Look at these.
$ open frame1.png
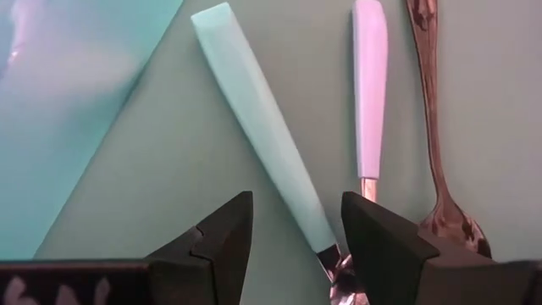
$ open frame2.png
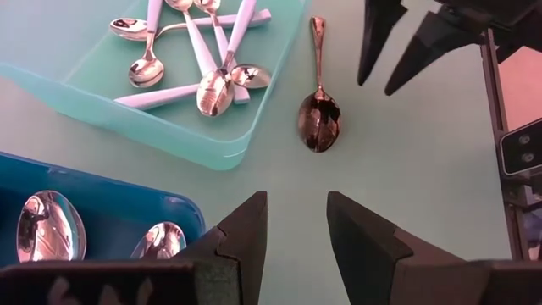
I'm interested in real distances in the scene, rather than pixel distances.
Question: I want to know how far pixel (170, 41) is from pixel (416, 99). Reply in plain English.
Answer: That's roughly 255mm.

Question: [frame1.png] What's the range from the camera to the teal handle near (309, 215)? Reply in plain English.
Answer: Looks like 106mm.

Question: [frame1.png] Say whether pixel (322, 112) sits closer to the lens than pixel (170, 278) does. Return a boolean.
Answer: False

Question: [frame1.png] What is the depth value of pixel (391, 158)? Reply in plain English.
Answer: Estimated at 120mm.

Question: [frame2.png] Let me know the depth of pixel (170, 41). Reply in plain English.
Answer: 265mm or so.

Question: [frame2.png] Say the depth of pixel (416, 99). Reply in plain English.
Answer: Around 282mm.

